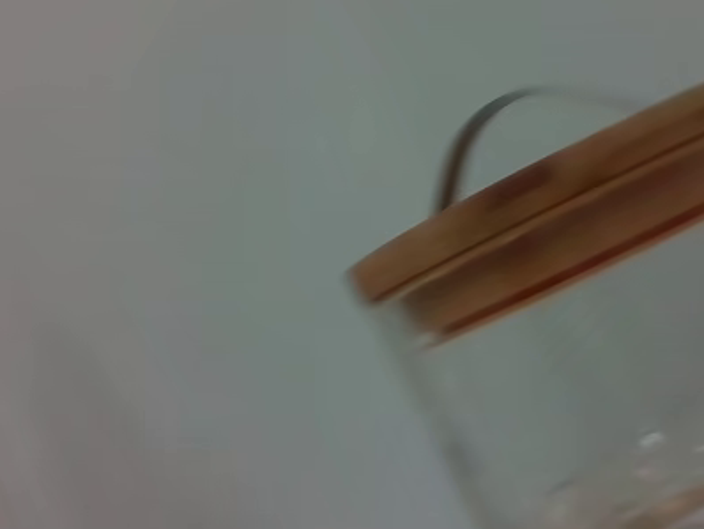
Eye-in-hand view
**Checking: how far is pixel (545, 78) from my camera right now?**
36.3 cm

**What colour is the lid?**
Orange-brown

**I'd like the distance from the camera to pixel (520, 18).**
36.2 cm

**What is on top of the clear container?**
A lid with a curved loop

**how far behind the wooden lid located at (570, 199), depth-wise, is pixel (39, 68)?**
24.5 cm

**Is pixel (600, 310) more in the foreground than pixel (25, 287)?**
yes

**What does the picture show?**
A blurry, tilted close-up of a clear container with a wooden-looking lid and a curved loop on top, against a plain grey background.

